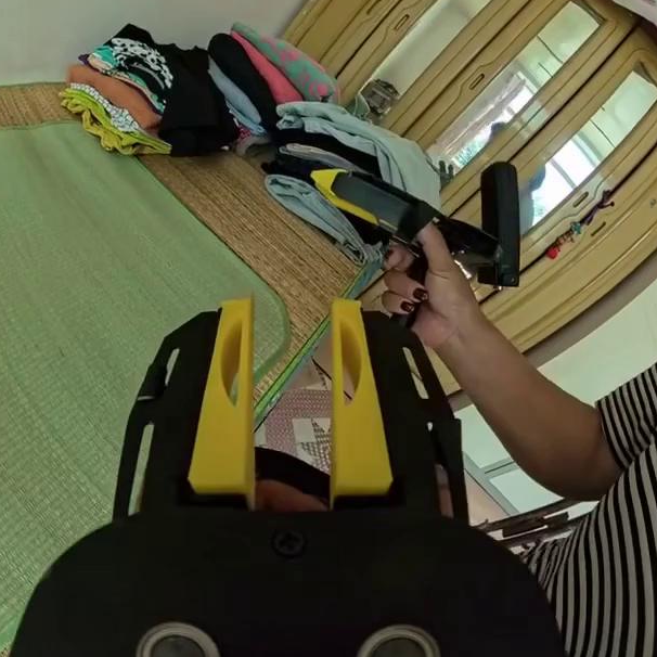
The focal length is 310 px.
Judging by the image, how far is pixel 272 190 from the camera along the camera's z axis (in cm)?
78.4

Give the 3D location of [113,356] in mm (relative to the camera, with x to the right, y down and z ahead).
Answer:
(-279, 40, 334)

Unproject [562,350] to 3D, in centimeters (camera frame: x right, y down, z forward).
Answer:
(106.5, 11.1, 117.3)

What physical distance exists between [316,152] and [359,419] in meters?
0.81

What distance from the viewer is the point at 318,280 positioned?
2.302ft

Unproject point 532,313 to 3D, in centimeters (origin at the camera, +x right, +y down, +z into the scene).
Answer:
(93.5, -5.5, 123.4)

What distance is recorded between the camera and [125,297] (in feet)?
1.23

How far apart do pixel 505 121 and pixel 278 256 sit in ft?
3.46

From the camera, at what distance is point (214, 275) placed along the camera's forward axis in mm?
502

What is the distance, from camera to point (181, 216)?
52.8cm

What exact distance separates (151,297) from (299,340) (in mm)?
264

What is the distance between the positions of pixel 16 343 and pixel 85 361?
0.326 feet

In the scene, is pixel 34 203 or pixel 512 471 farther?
pixel 512 471

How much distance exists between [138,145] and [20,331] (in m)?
0.46

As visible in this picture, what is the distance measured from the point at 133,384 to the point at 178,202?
399 mm

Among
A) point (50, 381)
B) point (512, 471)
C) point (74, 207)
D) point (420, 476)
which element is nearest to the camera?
point (420, 476)

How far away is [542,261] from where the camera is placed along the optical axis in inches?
43.35

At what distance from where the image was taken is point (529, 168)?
95.6 centimetres

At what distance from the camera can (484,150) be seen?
99.9 centimetres

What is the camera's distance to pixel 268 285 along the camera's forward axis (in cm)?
57.8

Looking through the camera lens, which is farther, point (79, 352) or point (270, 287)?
point (270, 287)

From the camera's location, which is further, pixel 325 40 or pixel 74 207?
pixel 325 40

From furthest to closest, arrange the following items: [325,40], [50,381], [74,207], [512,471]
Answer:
1. [512,471]
2. [325,40]
3. [74,207]
4. [50,381]
